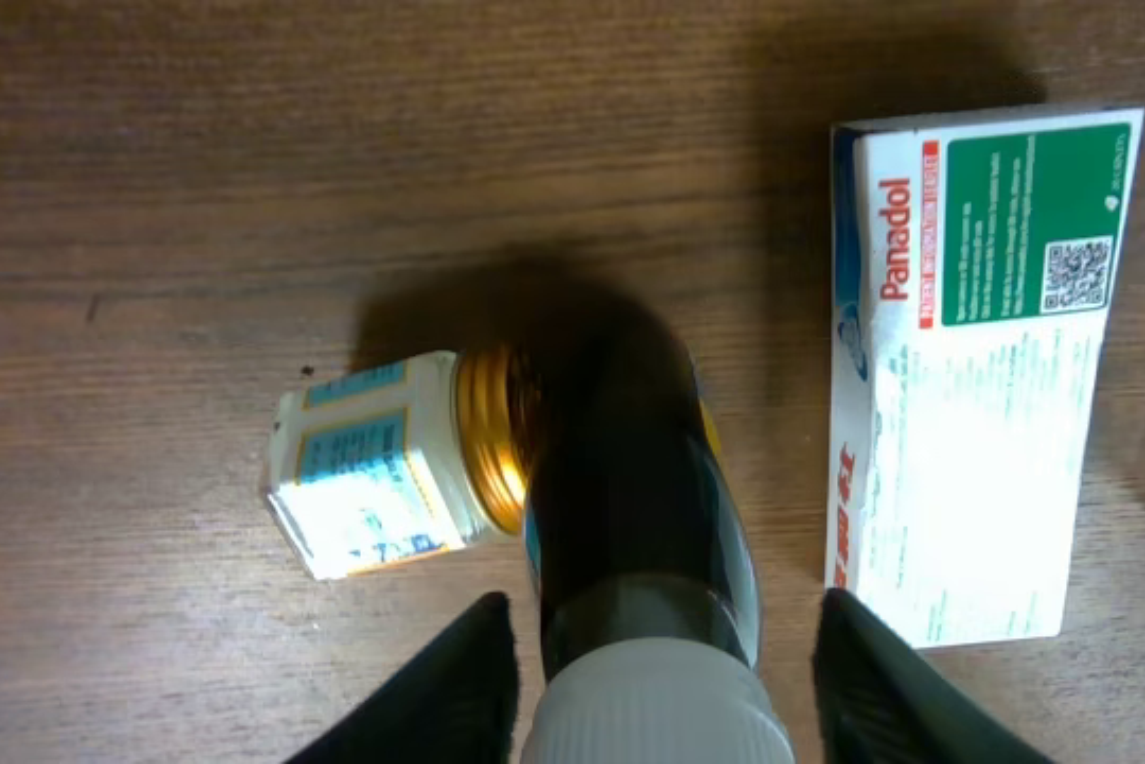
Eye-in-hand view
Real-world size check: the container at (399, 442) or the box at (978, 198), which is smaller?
The container.

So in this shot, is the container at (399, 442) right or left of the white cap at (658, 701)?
Left.

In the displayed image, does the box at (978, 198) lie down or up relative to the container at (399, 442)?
Up.

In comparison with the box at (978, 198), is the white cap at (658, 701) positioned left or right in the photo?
Left.

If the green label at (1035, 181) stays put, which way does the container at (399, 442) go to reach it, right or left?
Right.

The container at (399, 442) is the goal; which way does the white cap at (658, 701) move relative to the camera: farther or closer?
Farther.

